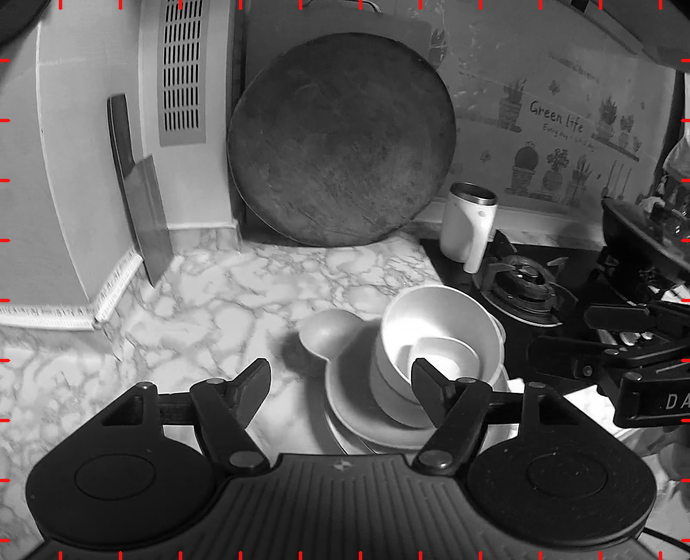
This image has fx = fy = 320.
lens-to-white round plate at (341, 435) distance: 274 millimeters.
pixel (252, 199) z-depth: 501 millimeters.
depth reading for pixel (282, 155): 467 millimeters.
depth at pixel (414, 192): 562 millimeters.
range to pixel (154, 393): 85 millimeters.
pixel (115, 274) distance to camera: 373 millimeters.
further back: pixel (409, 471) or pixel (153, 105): Pixel (153, 105).
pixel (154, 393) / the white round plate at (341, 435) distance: 223 millimeters.
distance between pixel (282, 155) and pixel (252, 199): 88 millimeters.
